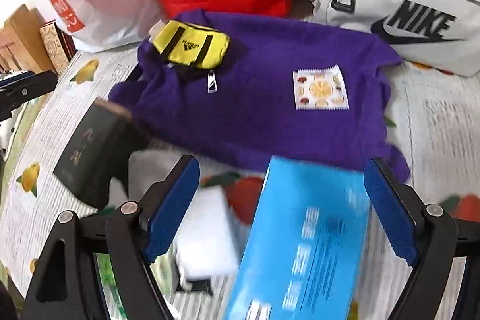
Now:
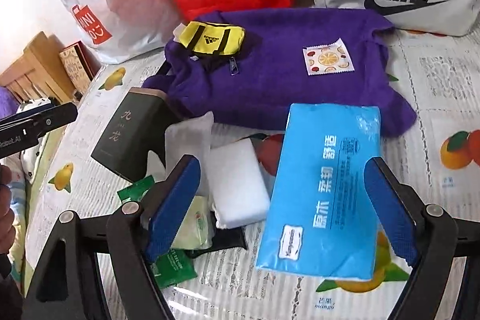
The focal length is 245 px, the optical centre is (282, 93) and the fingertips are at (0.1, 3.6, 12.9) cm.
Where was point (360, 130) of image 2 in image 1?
[348, 205]
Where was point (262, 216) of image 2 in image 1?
[229, 273]
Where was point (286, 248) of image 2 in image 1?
out of view
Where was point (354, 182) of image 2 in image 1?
[332, 265]
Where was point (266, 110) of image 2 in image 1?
[242, 151]
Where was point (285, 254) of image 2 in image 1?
out of view
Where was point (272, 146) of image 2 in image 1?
[246, 190]
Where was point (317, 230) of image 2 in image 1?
[286, 310]
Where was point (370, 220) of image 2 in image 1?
[343, 298]
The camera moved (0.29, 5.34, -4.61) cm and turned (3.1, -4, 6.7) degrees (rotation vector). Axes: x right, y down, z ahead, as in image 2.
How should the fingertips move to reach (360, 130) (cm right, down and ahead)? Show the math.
Match in image 1: (348, 205)
Lens distortion: too large to triangulate
Estimated depth ≈ 20.3 cm
Right of the camera ≈ 6.8 cm
Down from the camera ≈ 3.2 cm
Offset = (right, down, depth) - fingertips = (6.8, 3.2, 20.3) - (0.1, 3.6, 12.9) = (6.7, -0.4, 7.4) cm
If I closed now, would that point be between the fingertips? no
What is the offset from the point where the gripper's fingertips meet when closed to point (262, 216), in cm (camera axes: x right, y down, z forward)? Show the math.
Match in image 1: (229, 273)
Lens distortion: too large to triangulate
Estimated depth ≈ 20.0 cm
Right of the camera ≈ -1.8 cm
Down from the camera ≈ 11.0 cm
Offset = (right, down, depth) - fingertips = (-1.8, 11.0, 20.0) - (0.1, 3.6, 12.9) = (-1.9, 7.4, 7.1) cm
If I closed now, would that point be between the fingertips? no
